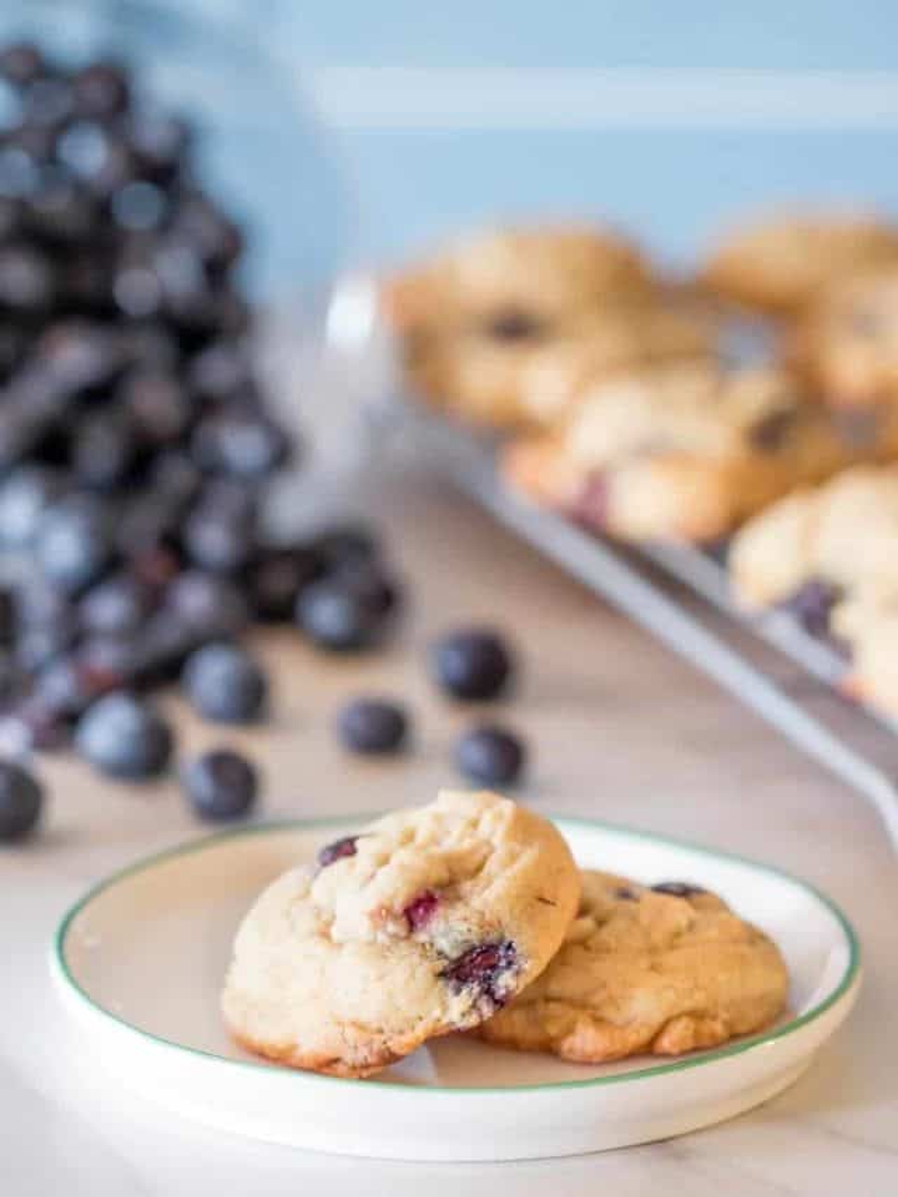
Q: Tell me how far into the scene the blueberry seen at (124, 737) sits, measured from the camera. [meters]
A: 0.664 meters
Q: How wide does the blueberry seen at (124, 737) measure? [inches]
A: 0.7 inches
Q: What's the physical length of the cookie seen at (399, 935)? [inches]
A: 2.6 inches
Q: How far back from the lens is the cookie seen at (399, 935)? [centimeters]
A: 50.0 centimeters
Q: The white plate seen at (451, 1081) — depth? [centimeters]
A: 50.4 centimeters
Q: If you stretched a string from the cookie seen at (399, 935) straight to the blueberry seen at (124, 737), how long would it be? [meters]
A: 0.179 meters
